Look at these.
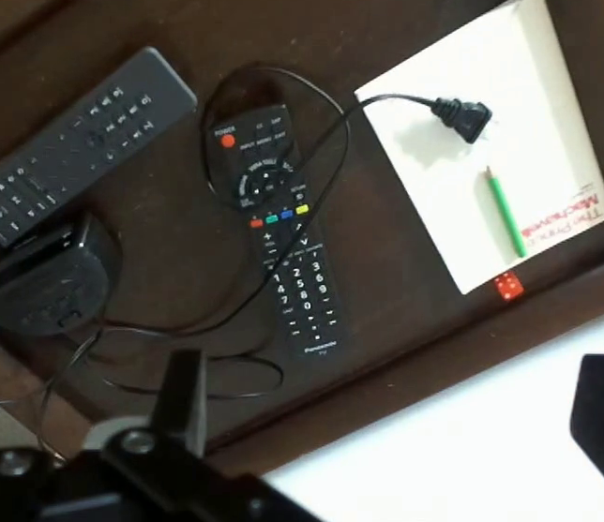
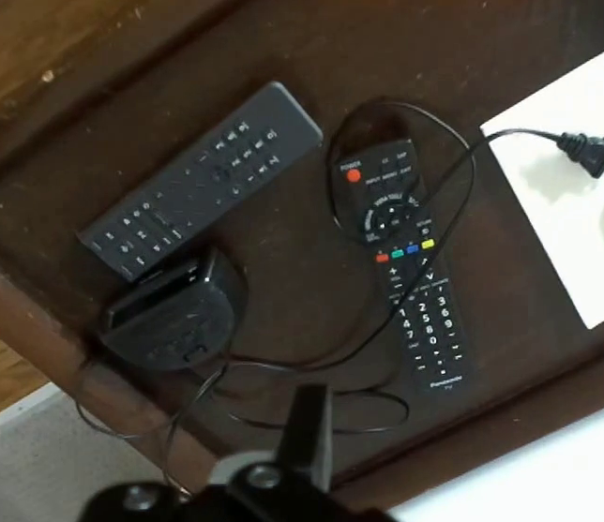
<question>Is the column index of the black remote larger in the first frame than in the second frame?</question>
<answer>No.</answer>
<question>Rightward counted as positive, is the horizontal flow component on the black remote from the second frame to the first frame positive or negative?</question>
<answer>Negative.</answer>
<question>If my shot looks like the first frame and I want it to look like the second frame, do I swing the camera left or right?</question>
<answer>Left.</answer>
